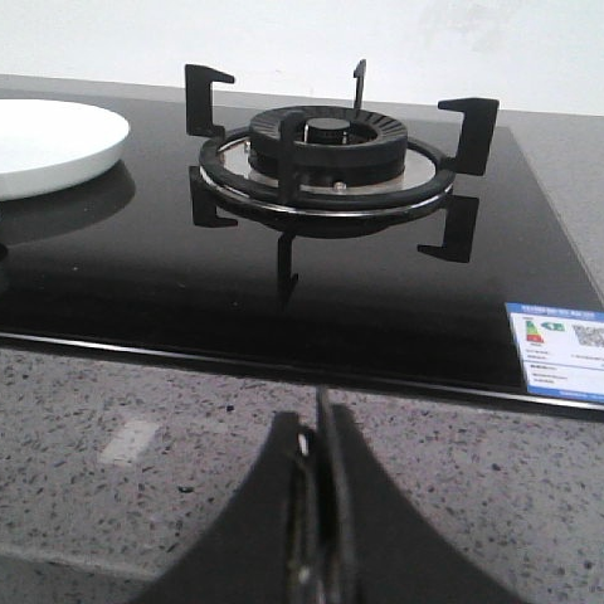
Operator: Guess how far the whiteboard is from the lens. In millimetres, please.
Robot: no whiteboard in view
